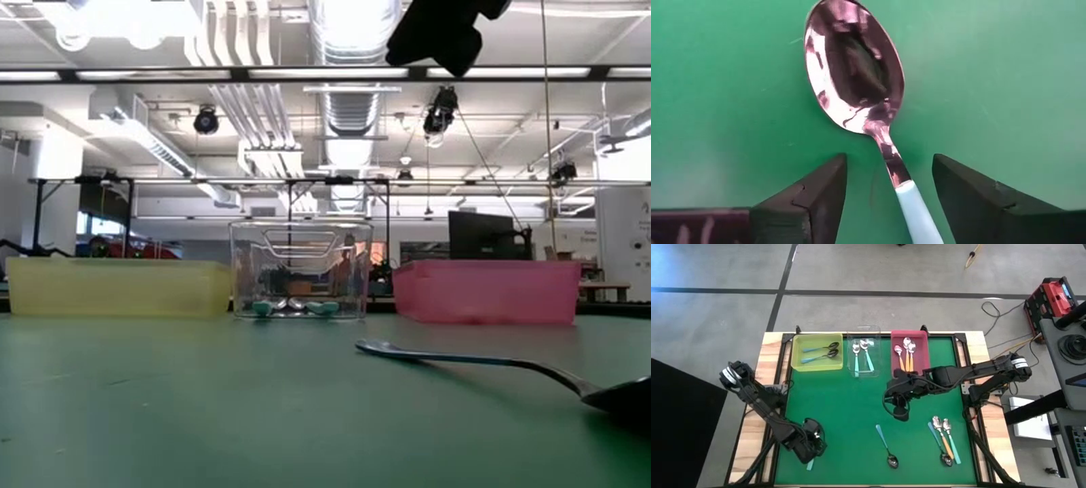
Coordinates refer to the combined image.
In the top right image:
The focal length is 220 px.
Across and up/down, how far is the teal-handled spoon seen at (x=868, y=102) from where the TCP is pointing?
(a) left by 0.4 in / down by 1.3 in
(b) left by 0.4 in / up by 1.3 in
(b)
